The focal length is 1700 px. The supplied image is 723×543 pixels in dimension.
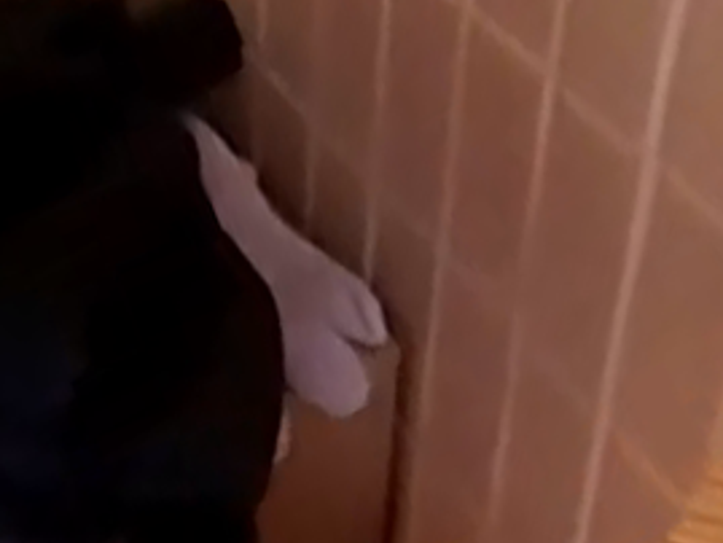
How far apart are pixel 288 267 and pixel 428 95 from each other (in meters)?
0.101

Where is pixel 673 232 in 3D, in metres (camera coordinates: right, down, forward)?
(0.089, -0.011, 0.503)

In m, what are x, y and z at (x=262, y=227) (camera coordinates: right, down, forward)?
(-0.040, -0.018, 0.672)

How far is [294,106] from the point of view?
0.702m

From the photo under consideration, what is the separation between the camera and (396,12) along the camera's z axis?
1.994 ft

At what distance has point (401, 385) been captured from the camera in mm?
657

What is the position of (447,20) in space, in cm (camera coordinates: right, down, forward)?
(2.9, -8.5, 58.3)

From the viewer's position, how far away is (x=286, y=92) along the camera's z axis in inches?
27.85

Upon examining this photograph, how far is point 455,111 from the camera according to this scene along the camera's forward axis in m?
0.596

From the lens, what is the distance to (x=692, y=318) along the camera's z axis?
1.656ft

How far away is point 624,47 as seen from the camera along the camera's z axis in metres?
0.507

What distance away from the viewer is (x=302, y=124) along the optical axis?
2.304ft

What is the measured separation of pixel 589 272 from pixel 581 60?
0.081m

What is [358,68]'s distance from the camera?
648 millimetres

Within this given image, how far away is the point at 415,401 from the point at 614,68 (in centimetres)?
18.8
